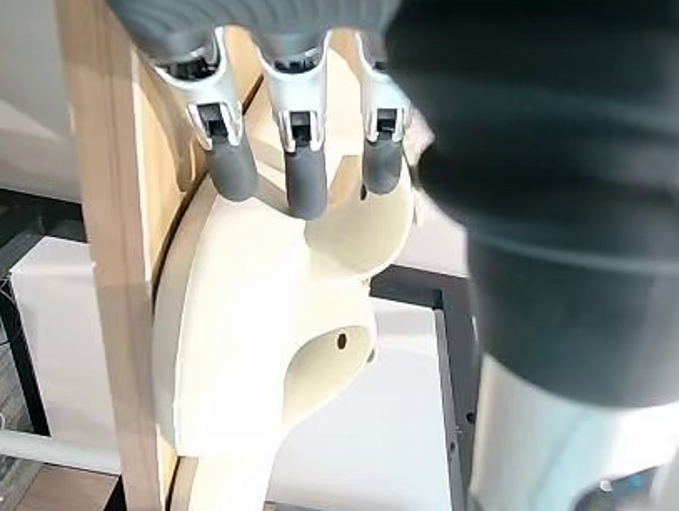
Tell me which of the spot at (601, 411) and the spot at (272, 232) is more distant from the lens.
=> the spot at (272, 232)
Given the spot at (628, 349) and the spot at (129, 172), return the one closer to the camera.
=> the spot at (628, 349)
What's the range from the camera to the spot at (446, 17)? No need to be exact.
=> ~54 mm
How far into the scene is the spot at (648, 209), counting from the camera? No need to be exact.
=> ~49 mm
